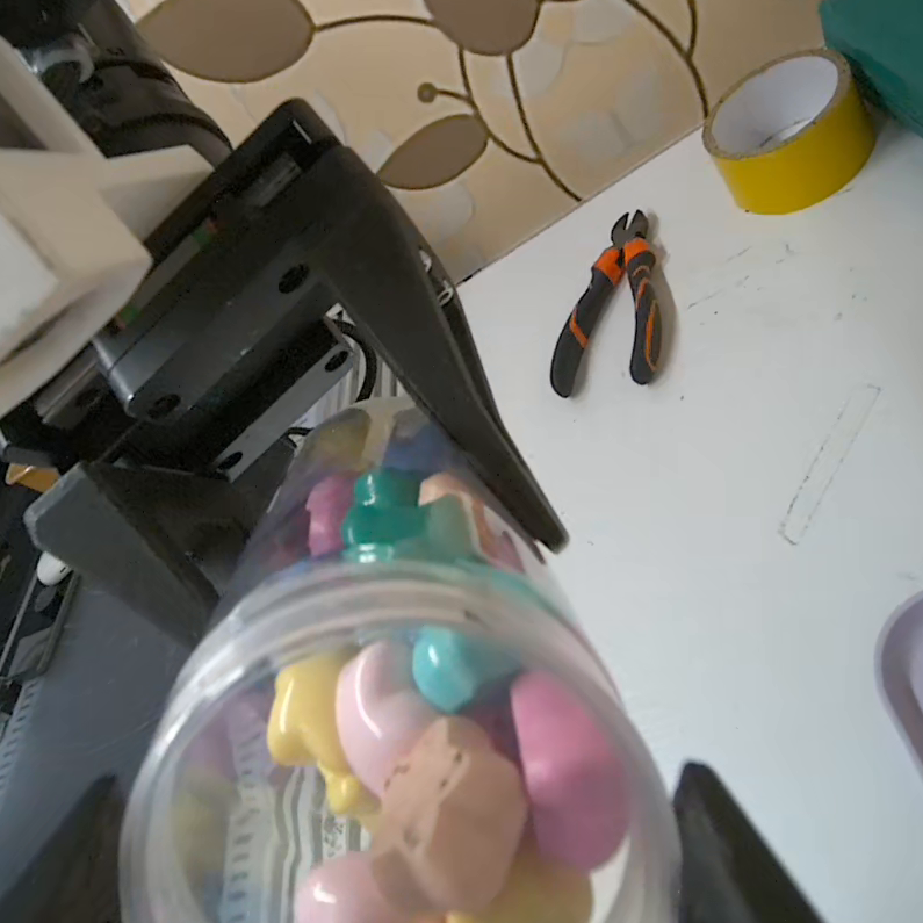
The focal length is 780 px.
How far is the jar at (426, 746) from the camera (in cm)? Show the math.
Actual span ≈ 5.9 cm
Edges: (151, 746), (643, 746)
Apparent span = 643 − 151 = 492 px
Depth = focal length × actual span / apparent span = 780 × 5.9 / 492 = 9.4 cm
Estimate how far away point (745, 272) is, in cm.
48.2
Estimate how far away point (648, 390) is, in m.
0.484
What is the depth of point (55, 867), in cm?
7.9
